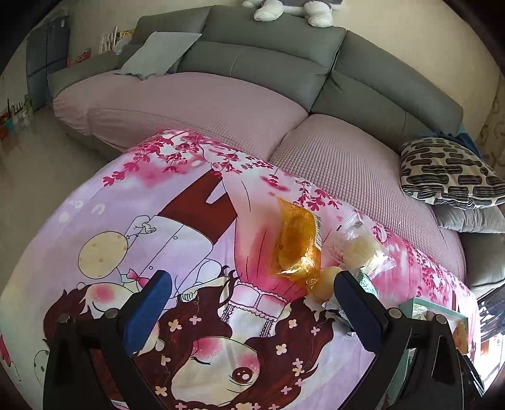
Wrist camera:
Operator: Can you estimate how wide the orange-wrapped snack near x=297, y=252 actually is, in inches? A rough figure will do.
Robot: I'd say 2 in.
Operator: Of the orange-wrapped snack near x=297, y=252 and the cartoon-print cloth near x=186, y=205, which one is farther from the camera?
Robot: The cartoon-print cloth is deeper.
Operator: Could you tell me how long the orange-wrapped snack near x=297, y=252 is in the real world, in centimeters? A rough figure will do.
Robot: That's around 8 cm.
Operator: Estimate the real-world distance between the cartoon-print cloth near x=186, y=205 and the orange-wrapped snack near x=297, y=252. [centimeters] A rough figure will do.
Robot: Around 14 cm.
